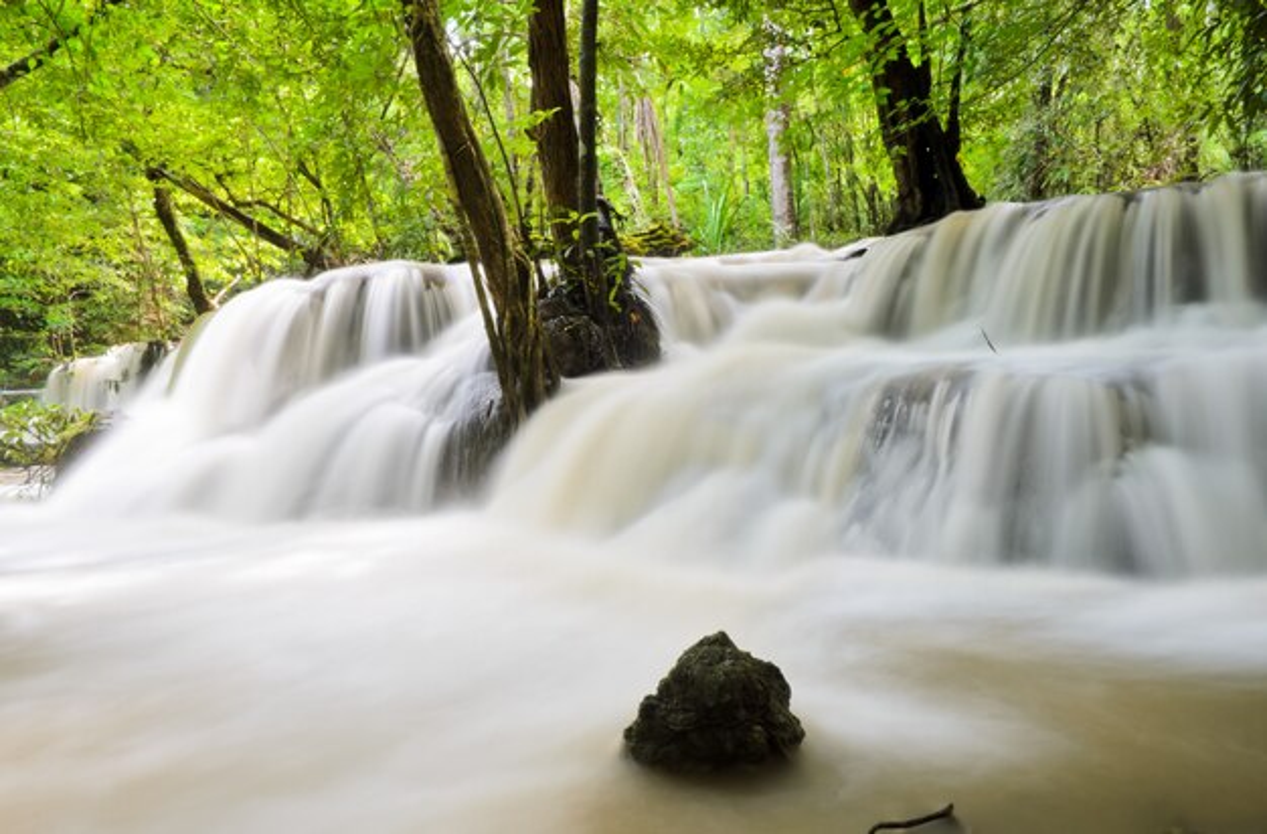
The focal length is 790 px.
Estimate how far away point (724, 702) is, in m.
1.33
